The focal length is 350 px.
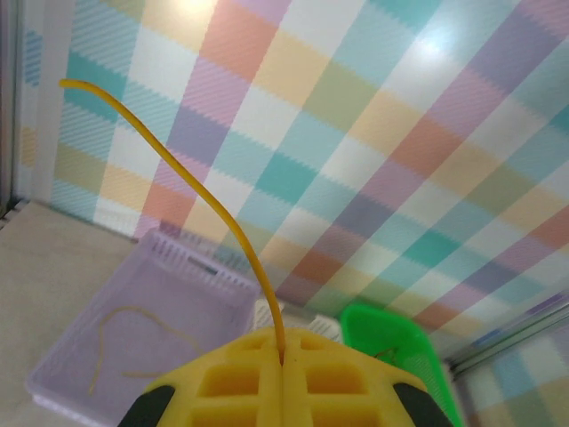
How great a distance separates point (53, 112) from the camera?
586mm

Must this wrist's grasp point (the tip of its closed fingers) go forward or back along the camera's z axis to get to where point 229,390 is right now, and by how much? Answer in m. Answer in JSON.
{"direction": "back", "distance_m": 0.020}

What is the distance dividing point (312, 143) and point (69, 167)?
45.8 centimetres

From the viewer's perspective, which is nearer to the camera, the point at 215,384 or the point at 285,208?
the point at 215,384

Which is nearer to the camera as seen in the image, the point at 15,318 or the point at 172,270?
the point at 15,318

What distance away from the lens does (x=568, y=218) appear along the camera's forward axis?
0.666 metres

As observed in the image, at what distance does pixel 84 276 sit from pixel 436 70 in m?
0.694

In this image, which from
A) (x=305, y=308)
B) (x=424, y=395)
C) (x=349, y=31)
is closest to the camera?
(x=424, y=395)

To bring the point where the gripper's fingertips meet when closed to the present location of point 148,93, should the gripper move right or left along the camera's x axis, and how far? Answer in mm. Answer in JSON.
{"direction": "left", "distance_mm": 211}

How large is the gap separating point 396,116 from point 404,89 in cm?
4.3

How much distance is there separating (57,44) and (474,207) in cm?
75.8

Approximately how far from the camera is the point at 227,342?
2.274ft

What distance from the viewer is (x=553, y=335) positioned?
82.9cm

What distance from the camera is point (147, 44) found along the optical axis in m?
0.508

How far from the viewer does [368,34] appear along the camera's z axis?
486 mm

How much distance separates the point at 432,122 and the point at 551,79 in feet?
0.562

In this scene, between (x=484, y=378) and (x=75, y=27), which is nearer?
(x=75, y=27)

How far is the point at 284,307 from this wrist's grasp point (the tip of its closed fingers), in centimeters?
65.6

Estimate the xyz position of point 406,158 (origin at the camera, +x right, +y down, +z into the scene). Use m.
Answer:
(0.221, -0.097, 0.605)

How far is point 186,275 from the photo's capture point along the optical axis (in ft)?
2.441

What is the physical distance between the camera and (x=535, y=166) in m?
0.601

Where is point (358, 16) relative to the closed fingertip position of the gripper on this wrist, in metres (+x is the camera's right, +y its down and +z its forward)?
(0.107, -0.305, 0.379)

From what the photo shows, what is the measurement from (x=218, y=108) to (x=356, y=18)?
0.801ft

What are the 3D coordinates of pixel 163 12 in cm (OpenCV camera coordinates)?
(-16.2, -28.1, 48.2)

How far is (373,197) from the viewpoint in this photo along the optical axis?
25.98 inches

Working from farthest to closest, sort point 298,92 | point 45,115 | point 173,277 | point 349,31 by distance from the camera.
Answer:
point 173,277 > point 45,115 > point 298,92 > point 349,31

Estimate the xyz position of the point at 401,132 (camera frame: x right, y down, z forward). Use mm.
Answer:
(201, -136, 574)
